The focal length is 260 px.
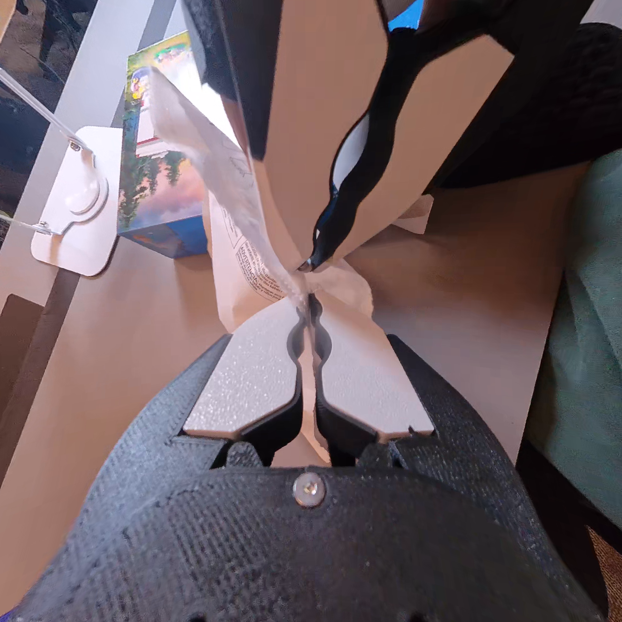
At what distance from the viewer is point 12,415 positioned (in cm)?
37.2

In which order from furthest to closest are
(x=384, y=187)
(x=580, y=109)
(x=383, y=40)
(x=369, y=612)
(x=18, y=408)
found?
(x=18, y=408)
(x=580, y=109)
(x=384, y=187)
(x=383, y=40)
(x=369, y=612)

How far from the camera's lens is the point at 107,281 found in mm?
363

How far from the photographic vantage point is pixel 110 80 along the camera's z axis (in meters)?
0.423

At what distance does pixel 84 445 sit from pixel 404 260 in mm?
447

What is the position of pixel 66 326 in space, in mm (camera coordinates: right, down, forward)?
(-348, 22, 371)

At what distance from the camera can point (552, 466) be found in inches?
10.07

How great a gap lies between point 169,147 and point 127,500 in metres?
0.299

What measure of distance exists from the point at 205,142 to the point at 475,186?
0.259 meters

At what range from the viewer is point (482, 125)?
0.083 m

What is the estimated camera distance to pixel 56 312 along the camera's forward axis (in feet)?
1.245

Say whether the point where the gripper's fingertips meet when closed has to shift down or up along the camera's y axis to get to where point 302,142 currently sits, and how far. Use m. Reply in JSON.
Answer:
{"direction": "up", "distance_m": 0.037}

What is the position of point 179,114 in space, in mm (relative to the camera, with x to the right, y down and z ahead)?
(-46, -69, 92)

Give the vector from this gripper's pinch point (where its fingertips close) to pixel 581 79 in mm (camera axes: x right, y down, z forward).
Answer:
(234, -190, 80)

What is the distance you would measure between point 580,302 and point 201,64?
263 mm

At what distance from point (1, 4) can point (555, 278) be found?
570 millimetres

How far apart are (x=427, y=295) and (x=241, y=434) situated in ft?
0.764

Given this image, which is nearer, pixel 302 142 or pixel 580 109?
pixel 302 142

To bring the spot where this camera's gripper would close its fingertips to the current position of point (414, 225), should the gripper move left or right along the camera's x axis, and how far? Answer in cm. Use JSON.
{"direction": "right", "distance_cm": 9.5}

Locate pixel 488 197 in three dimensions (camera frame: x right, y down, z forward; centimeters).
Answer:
(17.0, -10.8, 25.0)

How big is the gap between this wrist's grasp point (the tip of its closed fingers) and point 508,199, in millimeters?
231

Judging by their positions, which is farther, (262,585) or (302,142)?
(302,142)

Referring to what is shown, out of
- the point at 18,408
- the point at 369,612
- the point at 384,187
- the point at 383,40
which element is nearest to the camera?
the point at 369,612

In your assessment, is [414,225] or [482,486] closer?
[482,486]

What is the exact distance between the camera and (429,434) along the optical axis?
0.064 meters

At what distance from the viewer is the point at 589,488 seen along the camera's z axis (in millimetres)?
199

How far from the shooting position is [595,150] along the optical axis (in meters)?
0.221
